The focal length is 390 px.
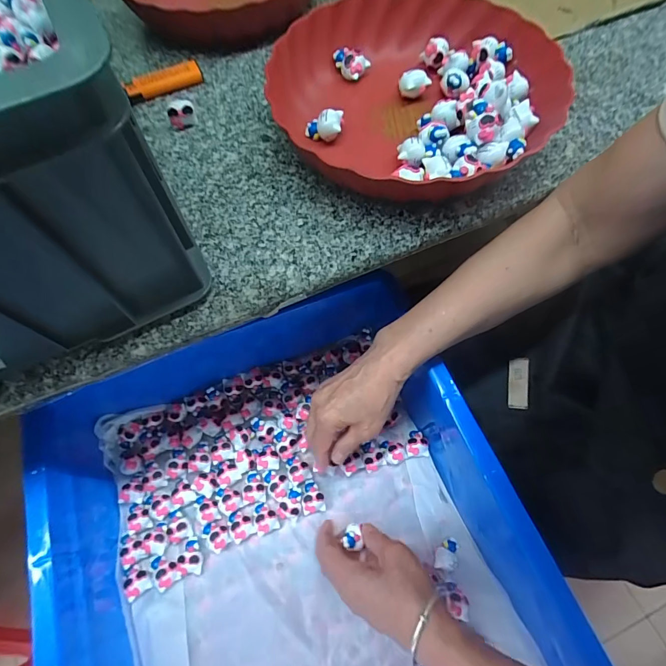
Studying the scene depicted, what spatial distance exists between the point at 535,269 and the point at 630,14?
33.6 cm

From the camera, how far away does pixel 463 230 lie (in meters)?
0.325

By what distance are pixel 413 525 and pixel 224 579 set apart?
213 mm

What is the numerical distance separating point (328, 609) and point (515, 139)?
47.0 centimetres

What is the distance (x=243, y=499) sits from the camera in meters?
0.425

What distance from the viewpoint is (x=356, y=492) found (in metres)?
0.443

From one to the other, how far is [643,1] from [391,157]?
349mm

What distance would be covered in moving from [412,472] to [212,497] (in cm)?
22.9

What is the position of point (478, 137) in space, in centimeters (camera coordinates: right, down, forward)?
(11.5, -15.4, 31.2)

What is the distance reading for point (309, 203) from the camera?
1.072ft

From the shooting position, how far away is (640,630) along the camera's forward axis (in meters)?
0.775

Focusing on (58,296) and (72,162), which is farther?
(58,296)

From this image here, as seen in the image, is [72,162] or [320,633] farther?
[320,633]

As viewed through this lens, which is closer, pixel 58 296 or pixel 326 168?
pixel 58 296

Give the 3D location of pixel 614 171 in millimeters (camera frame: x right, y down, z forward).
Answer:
(197, -113, 281)

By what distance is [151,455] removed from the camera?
0.446 m

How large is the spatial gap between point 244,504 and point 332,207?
0.330 meters

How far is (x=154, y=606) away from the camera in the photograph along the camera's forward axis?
381 millimetres

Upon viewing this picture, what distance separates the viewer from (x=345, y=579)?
32.8 cm

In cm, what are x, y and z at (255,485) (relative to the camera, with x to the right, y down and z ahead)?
(-8.8, 17.1, 43.1)

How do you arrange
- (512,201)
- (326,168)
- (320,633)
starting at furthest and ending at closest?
1. (320,633)
2. (512,201)
3. (326,168)

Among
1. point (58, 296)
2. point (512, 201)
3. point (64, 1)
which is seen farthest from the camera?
point (512, 201)

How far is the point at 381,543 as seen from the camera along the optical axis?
0.354 meters
